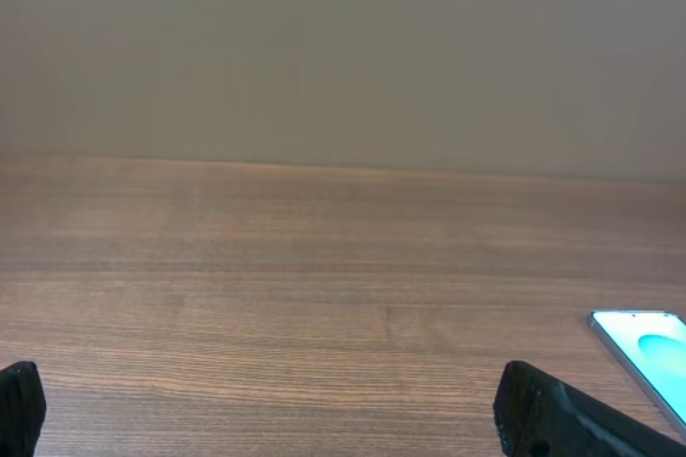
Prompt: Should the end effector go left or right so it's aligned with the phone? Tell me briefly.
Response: I'd say right.

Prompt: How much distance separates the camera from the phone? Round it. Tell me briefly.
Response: Around 32 centimeters.

